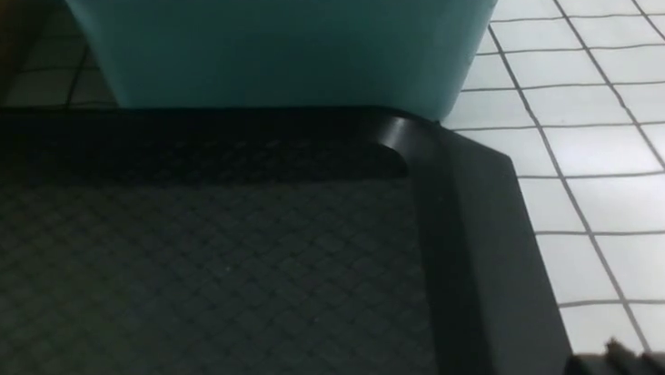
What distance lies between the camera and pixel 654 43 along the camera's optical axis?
500 mm

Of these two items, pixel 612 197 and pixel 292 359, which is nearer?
pixel 292 359

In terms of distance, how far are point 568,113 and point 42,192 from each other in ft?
0.87

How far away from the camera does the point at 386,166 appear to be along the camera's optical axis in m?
0.39

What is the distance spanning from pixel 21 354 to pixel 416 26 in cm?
21.2

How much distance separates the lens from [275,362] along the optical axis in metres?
0.29

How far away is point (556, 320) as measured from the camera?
0.27 metres

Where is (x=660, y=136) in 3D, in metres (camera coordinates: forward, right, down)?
(0.418, 0.164, -0.025)

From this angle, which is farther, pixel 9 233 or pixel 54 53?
pixel 54 53

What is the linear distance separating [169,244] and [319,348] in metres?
0.09

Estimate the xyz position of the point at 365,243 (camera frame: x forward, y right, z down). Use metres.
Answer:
(0.345, 0.014, 0.023)

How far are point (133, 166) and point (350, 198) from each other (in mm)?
104

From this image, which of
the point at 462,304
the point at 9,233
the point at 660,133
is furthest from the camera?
the point at 660,133

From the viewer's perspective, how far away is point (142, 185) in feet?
1.23

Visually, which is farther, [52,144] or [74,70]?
[74,70]

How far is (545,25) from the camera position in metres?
0.52

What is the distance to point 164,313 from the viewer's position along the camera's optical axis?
31.0 centimetres

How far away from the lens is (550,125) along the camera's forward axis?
1.396ft

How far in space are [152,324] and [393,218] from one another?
114mm

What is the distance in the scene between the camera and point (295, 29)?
367 mm

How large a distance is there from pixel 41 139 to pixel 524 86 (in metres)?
0.26

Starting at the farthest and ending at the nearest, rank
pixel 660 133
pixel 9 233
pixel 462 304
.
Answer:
pixel 660 133
pixel 9 233
pixel 462 304

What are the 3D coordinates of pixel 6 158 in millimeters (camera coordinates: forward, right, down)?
(390, -155, -14)
